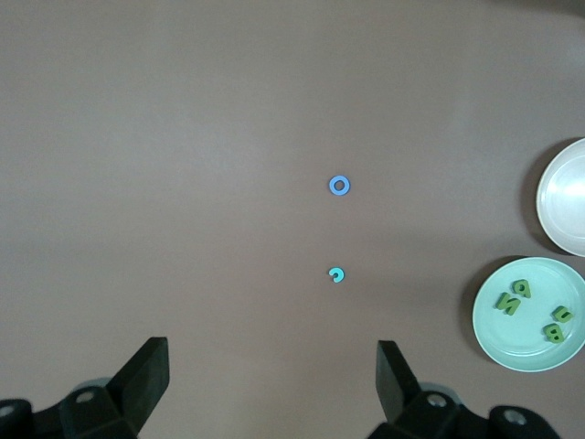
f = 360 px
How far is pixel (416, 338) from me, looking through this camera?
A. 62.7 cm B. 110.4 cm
A
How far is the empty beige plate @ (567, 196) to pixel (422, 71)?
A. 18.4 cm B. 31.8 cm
B
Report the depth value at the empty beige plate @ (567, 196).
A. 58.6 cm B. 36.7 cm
A
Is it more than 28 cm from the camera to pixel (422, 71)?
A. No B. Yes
B
